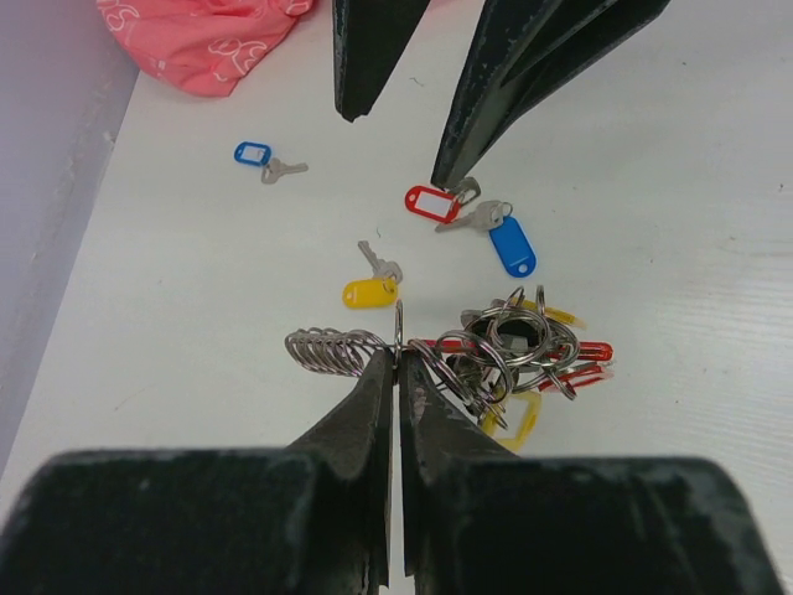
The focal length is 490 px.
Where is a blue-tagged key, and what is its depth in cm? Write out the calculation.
Position in the image: (511, 242)
Endpoints: (501, 224), (527, 275)
Span in the image = √((527 − 501)² + (275 − 224)²) = 57 px
True span ≈ 4.2 cm
Distance from the camera = focal length × true span / span in the image = 490 × 4.2 / 57 = 36.1 cm
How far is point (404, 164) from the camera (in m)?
0.397
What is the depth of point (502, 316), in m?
0.132
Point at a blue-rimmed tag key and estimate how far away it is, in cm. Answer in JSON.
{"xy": [249, 154], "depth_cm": 47.2}
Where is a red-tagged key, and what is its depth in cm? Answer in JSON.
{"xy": [430, 203], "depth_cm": 37.6}
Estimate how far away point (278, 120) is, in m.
0.469
